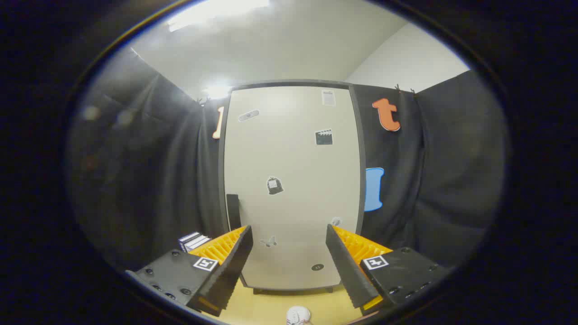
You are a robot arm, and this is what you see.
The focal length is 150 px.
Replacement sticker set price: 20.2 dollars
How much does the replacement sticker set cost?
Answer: 20.2 dollars
At what distance from the camera does the point at <233, 211> appear? Give it in centimeters. Don't use digits.
Answer: thirty-two centimetres
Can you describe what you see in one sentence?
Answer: Through a round fisheye view, I see a tall pale panel with a dark frame and several stickers on it, standing between black curtains, with the yellow and black fingers of my gripper in the foreground.
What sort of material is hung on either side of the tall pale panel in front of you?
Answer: Black curtains
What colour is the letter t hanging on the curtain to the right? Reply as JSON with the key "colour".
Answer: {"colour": "orange"}
